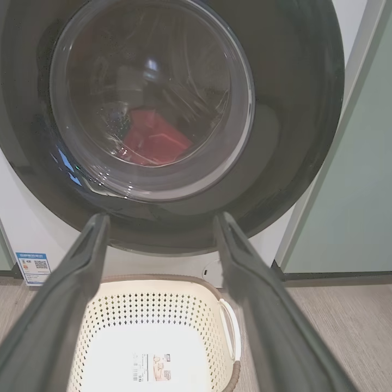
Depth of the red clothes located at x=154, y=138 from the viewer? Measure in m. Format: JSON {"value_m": 0.478}
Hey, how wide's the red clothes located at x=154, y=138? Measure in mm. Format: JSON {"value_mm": 100}
